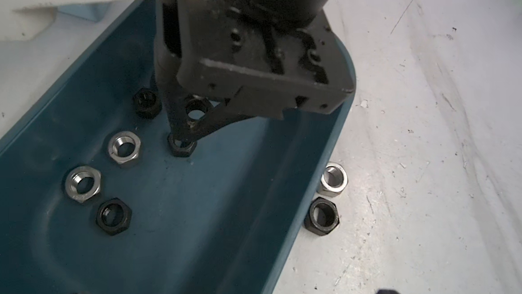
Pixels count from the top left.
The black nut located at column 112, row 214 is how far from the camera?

around 21.0 centimetres

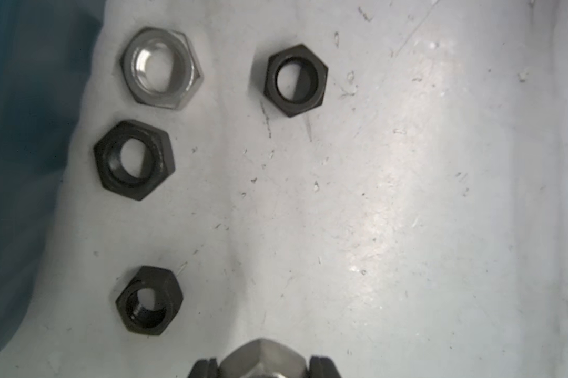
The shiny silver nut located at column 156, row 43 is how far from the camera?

around 11.3 centimetres

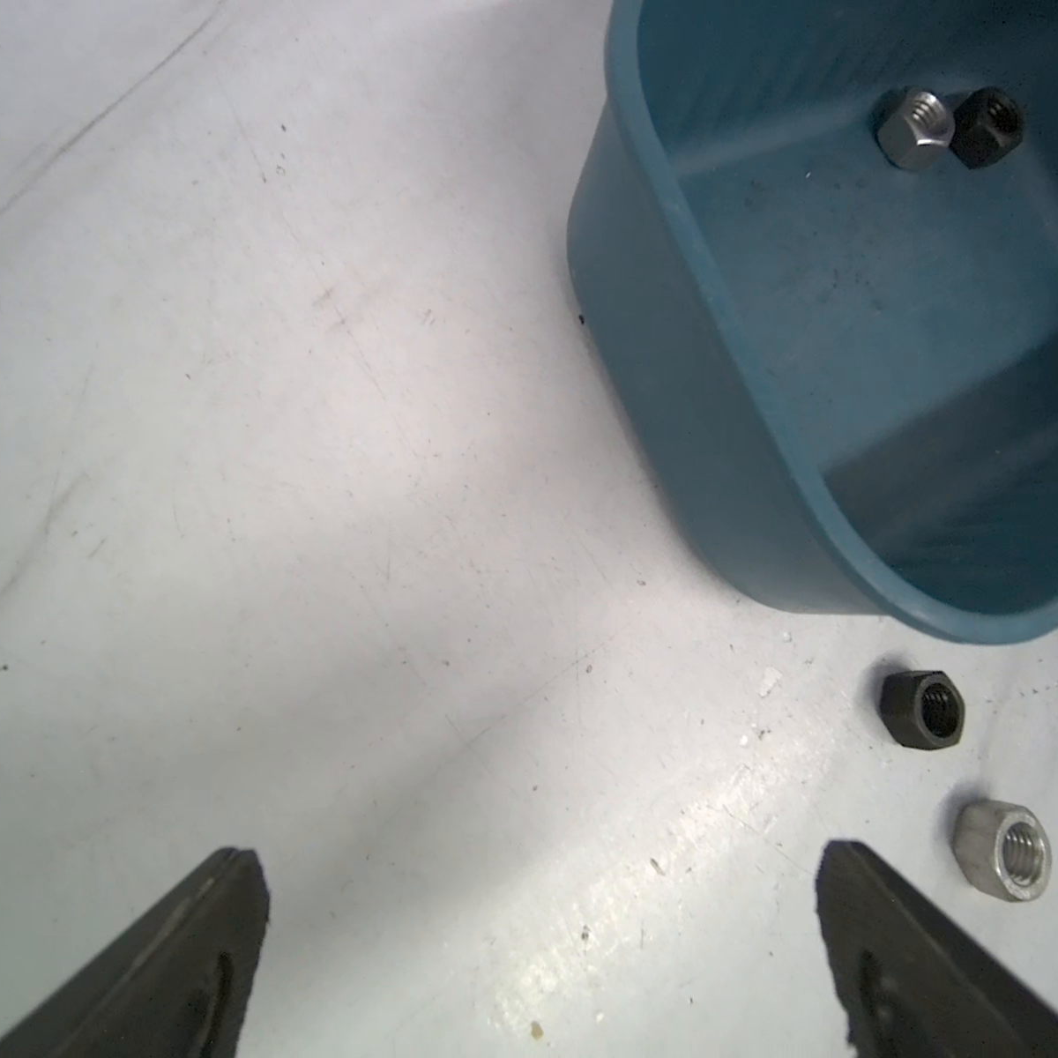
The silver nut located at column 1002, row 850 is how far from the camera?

around 18.5 centimetres

